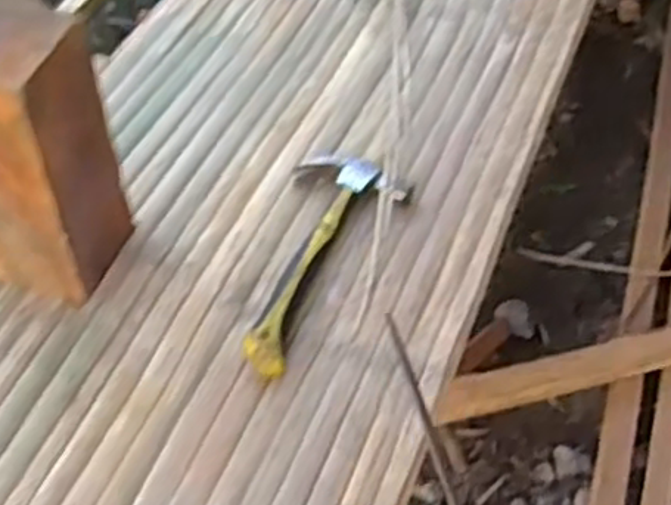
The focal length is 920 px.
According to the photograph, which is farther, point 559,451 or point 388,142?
point 559,451

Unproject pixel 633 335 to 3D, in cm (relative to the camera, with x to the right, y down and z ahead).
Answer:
(56.8, 15.9, 175.5)

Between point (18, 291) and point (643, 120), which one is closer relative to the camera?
point (18, 291)

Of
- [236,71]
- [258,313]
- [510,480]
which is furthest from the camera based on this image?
[510,480]

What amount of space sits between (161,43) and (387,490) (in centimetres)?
64.1

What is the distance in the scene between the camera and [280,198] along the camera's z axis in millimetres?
925

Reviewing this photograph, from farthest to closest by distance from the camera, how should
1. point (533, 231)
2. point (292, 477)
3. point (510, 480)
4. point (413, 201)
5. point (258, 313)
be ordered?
point (533, 231) > point (510, 480) > point (413, 201) > point (258, 313) > point (292, 477)

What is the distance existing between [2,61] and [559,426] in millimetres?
1341

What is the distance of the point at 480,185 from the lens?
935 millimetres

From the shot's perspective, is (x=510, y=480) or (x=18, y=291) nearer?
(x=18, y=291)

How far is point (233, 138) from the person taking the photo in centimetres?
99.1

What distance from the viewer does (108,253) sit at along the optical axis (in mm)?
853

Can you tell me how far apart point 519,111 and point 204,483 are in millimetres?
535

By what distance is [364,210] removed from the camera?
2.894 feet

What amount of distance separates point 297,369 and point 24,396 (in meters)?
0.232

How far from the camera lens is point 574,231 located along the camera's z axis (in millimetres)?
2085

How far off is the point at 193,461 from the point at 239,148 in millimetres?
367

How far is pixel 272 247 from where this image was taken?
88.2 cm

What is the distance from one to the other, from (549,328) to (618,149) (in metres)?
0.544

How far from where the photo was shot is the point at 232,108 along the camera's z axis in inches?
40.42

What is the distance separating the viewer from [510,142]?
0.979 meters

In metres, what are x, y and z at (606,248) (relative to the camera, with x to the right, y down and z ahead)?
(0.599, -0.007, 2.037)

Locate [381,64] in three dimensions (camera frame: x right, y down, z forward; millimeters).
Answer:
(52, -214, 1059)
